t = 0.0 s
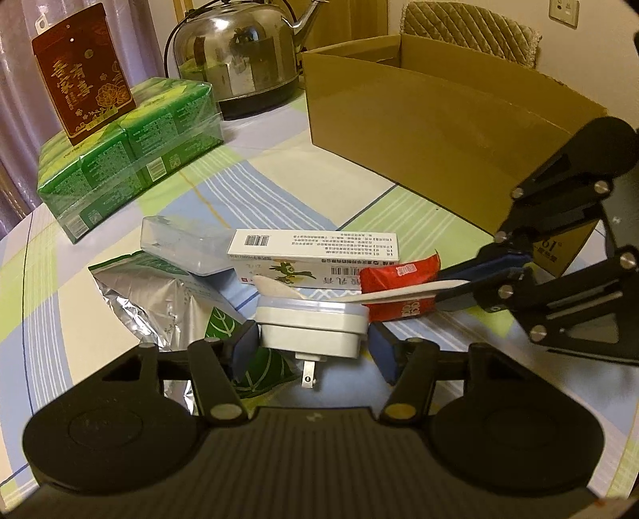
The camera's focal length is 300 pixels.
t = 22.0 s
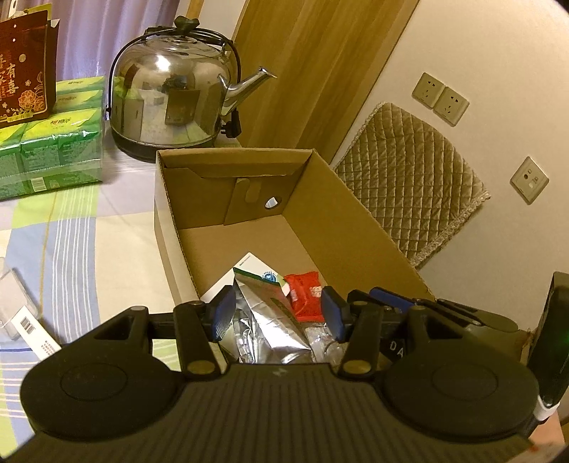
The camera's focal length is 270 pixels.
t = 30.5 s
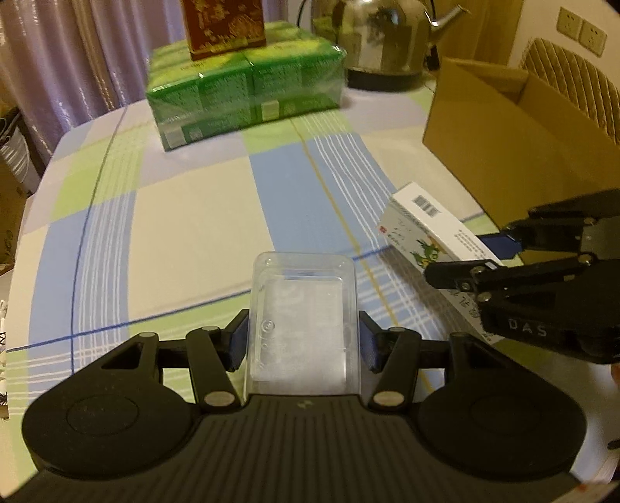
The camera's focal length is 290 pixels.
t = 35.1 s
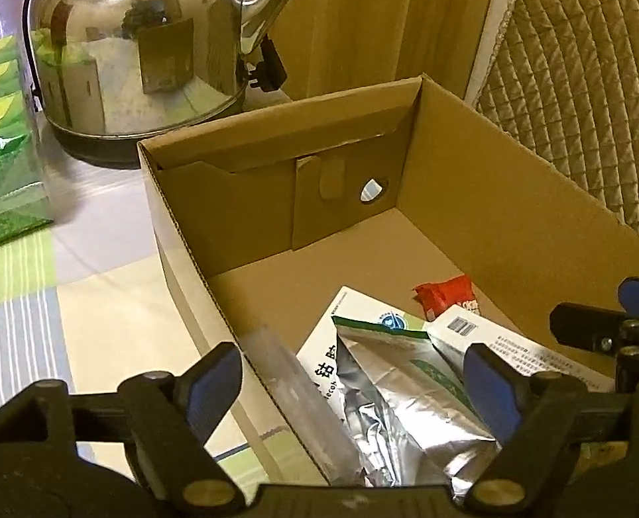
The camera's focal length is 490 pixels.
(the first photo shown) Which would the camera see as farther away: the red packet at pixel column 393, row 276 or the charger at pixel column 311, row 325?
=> The red packet.
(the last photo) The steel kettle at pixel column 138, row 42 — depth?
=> 38.2 centimetres.
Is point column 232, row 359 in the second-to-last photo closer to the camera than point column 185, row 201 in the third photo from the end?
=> Yep.
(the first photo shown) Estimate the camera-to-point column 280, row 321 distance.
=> 15.0 centimetres.
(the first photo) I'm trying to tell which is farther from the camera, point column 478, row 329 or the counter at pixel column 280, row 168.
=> The counter at pixel column 280, row 168.
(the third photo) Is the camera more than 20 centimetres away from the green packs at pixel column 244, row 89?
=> Yep.
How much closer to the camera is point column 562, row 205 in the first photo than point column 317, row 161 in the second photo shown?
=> 24.3 centimetres.
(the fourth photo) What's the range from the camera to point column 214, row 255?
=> 34.4 centimetres.
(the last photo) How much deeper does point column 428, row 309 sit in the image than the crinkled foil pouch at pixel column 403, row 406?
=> 11.7 centimetres.
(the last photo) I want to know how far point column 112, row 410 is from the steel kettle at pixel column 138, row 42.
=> 38.2 centimetres.
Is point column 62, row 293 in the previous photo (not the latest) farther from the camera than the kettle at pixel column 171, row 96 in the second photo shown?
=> Nope.
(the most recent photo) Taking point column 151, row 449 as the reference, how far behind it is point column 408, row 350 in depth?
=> 19.2 centimetres.
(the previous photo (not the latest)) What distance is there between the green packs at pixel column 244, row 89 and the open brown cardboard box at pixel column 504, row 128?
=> 29.6 centimetres.
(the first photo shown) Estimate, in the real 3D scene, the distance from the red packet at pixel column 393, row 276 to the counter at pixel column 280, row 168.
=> 21.6 centimetres.
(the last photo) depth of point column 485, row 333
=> 26.8 centimetres.
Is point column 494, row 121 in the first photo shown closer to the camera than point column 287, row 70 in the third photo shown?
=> Yep.
